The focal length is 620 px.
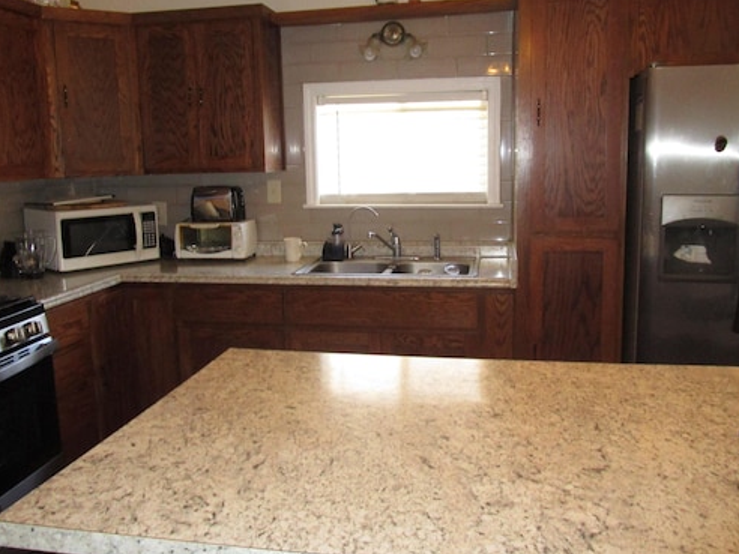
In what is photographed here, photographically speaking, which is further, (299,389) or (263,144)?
(263,144)

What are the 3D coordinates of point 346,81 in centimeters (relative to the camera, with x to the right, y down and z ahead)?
(-12, -105, 331)

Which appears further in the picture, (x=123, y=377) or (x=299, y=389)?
(x=123, y=377)

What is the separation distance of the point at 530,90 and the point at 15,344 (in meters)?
2.20

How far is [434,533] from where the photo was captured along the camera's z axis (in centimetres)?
82

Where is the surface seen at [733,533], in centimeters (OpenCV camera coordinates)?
(46, 33, 81)

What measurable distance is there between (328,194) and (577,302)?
149cm

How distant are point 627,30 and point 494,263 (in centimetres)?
121

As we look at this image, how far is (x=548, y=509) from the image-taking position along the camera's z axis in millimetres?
874

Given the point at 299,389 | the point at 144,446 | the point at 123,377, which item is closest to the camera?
the point at 144,446

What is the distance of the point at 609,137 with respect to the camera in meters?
2.55

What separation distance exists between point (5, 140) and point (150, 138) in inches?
26.8

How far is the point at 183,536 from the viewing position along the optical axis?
83 centimetres

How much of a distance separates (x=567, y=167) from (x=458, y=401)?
1.65 metres

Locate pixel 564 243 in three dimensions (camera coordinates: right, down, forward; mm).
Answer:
(826, -142, 2645)

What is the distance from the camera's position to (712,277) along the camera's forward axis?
2314 millimetres

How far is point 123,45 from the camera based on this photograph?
3.09 m

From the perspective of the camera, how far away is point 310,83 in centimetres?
334

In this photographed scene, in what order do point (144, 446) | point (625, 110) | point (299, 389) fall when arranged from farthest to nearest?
point (625, 110) > point (299, 389) > point (144, 446)

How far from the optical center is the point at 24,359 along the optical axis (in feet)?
7.25

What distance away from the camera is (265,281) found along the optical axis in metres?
2.87

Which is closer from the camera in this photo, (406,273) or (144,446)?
(144,446)

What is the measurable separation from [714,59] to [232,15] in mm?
2169
